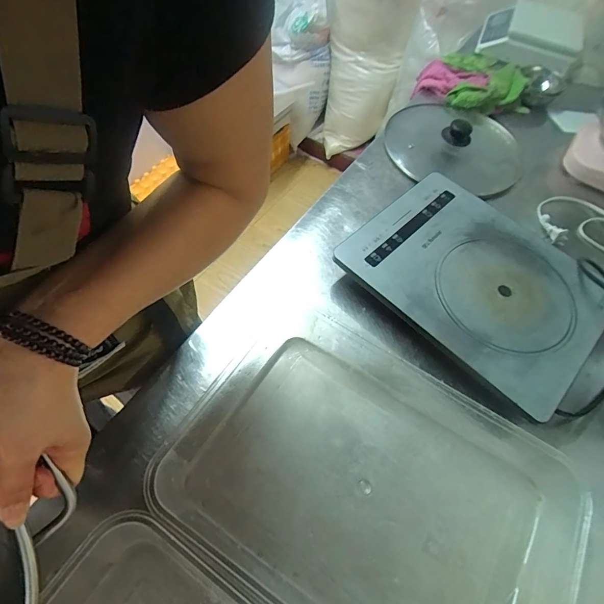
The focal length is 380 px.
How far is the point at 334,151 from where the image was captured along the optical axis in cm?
185.5

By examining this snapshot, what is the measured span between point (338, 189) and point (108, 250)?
0.521 metres

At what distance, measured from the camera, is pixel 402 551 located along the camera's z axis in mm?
416

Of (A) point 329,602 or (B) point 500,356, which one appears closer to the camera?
(A) point 329,602

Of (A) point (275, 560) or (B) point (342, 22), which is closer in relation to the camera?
(A) point (275, 560)

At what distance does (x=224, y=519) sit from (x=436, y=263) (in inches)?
17.06

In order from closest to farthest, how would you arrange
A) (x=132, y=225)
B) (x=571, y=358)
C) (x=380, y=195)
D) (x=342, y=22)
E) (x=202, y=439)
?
(x=132, y=225) < (x=202, y=439) < (x=571, y=358) < (x=380, y=195) < (x=342, y=22)

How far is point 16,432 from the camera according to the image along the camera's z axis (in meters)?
0.220

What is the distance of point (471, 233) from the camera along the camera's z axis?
59.4 centimetres

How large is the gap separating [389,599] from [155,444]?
30.3 centimetres

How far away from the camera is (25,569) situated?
247 millimetres

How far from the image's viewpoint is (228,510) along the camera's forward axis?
0.421 m

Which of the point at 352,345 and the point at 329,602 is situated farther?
the point at 352,345

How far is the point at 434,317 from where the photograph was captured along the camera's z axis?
1.680 ft

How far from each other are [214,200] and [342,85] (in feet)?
5.504

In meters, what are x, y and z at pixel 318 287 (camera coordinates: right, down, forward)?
(0.025, -0.022, 0.593)

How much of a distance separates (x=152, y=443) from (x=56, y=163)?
364mm

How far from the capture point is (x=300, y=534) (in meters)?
0.415

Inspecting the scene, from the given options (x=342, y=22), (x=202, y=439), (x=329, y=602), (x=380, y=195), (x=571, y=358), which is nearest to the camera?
(x=329, y=602)

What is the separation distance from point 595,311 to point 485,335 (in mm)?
185

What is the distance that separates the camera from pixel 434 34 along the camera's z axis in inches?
55.93

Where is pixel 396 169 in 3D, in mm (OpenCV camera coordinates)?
(184, -257, 740)

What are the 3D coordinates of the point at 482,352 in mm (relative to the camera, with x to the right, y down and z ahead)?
(234, 65, 494)
